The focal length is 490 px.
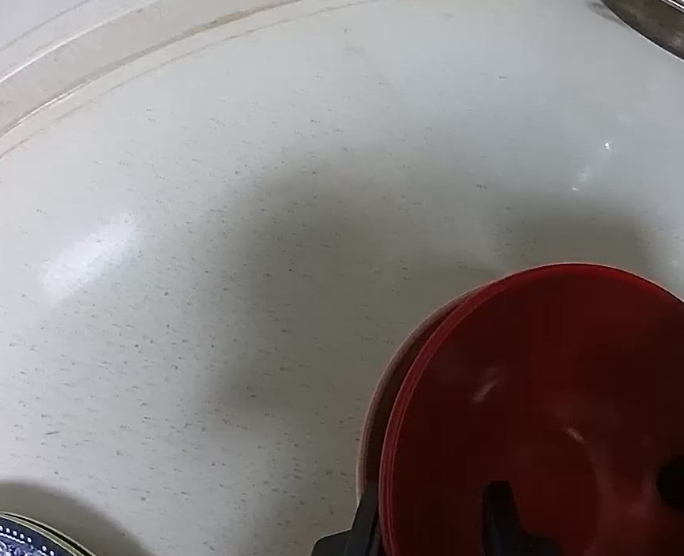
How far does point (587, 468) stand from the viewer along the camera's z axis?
14.3cm

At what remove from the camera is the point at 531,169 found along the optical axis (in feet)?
0.881

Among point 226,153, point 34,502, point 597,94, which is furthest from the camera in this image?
point 597,94

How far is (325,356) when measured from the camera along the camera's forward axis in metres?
0.208

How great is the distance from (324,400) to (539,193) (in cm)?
16.7

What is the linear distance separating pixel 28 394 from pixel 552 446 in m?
0.236

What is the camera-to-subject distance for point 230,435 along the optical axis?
0.626 ft

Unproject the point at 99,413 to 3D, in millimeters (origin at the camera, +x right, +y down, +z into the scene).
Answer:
(-112, 54, 196)

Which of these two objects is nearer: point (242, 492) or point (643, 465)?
point (643, 465)

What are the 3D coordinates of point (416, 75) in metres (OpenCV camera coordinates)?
(0.044, -0.140, 0.310)

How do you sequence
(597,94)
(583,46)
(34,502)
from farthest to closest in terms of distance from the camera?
(583,46), (597,94), (34,502)

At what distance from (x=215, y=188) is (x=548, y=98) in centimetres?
22.9

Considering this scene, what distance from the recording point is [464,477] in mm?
140

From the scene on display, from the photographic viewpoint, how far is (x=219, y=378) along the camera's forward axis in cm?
20.3

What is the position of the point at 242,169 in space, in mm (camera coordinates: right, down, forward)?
(-56, -61, 263)

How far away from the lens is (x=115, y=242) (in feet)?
0.791

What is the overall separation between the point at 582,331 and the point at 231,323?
14.8 centimetres

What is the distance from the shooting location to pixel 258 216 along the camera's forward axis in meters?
0.247

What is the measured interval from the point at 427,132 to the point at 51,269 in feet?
0.744

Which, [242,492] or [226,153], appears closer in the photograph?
[242,492]

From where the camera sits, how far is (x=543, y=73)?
0.324 m

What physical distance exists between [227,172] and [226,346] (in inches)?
4.06

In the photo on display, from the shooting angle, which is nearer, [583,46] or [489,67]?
[489,67]
